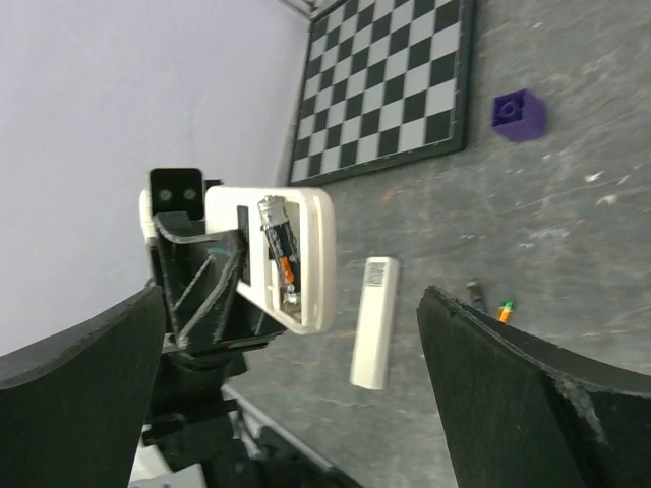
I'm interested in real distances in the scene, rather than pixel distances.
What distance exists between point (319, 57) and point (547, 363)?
0.708 m

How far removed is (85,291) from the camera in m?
0.663

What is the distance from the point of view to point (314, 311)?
0.521ft

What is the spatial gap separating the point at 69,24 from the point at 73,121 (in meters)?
0.139

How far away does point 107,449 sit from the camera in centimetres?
10.0

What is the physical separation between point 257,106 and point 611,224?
62.8cm

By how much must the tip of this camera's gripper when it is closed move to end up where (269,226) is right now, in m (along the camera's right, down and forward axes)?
(-0.010, -0.024, 0.021)

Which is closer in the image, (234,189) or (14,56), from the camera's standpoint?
(234,189)

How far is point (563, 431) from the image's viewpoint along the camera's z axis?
7.1 cm

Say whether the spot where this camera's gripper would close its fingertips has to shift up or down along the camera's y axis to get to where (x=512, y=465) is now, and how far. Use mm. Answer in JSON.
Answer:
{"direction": "down", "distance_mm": 26}

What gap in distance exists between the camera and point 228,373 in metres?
0.345

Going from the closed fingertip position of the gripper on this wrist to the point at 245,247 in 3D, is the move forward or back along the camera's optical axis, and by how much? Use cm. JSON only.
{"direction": "forward", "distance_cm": 5.1}

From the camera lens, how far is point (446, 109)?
19.42 inches

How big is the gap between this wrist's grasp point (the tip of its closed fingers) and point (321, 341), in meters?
0.457

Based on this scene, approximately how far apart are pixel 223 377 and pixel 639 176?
0.363 meters

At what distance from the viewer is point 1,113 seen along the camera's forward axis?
575mm

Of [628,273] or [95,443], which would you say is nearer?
[95,443]

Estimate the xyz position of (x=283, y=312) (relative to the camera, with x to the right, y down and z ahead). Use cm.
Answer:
(-1.7, 2.7, 17.4)

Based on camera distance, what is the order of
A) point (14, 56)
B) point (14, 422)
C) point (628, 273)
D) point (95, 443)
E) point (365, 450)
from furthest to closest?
1. point (14, 56)
2. point (365, 450)
3. point (628, 273)
4. point (95, 443)
5. point (14, 422)

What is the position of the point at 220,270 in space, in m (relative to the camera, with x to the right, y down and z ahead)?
(-0.053, 0.013, 0.216)

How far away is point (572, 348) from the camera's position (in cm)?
36.7

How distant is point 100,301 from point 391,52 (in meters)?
0.565

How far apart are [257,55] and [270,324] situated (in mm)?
695

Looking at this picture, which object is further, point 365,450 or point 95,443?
point 365,450

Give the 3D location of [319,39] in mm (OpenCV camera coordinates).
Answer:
(-10, -338, 725)

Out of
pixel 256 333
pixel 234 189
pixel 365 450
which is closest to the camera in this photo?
pixel 234 189

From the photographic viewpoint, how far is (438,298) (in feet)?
0.430
